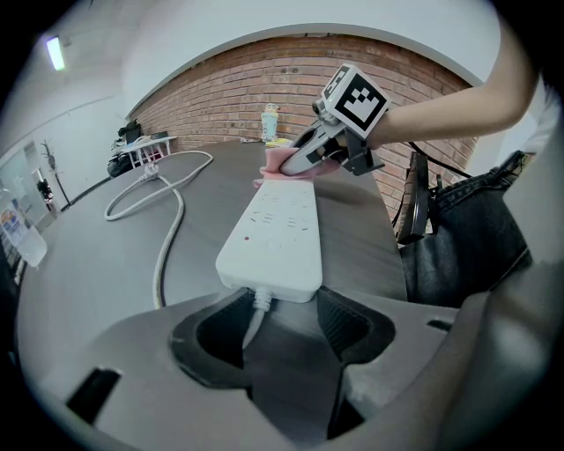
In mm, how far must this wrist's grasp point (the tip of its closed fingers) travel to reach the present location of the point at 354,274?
76

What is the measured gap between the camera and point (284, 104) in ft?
2.16

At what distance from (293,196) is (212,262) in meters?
0.13

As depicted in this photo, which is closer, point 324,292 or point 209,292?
point 324,292

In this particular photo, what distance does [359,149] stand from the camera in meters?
0.16

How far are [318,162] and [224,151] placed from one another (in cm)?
45.9

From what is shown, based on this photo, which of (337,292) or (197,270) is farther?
(197,270)

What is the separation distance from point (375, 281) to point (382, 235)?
0.314ft

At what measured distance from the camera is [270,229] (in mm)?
128

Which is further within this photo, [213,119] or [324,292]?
[213,119]

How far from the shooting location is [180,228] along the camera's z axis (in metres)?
0.15

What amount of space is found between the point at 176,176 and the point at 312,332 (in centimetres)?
40.5

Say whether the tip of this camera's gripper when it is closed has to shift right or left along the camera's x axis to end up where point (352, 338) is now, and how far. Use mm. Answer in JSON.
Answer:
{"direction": "right", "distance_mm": 27}

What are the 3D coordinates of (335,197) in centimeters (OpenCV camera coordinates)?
(11.2, -5.3, 26.5)

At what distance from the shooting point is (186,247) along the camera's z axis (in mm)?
134

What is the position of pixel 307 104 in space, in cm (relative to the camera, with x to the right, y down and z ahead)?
(14.6, -68.8, 61.0)

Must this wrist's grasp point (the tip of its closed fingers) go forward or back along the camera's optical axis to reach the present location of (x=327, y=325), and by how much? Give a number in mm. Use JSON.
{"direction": "back", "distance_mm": 37}

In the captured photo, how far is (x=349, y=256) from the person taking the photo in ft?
0.49

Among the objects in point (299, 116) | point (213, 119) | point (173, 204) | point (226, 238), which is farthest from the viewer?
point (213, 119)

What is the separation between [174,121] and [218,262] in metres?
2.09

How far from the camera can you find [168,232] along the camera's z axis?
146mm

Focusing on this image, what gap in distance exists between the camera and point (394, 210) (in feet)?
2.29

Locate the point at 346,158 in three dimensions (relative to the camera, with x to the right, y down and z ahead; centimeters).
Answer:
(11.0, -10.9, 20.0)

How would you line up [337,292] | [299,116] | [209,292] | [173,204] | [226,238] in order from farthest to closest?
[299,116] > [173,204] > [226,238] > [209,292] > [337,292]

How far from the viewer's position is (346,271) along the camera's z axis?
13.3 centimetres

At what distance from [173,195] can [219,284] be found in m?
0.21

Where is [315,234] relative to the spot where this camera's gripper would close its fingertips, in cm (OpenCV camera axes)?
(2.5, -4.2, 2.0)
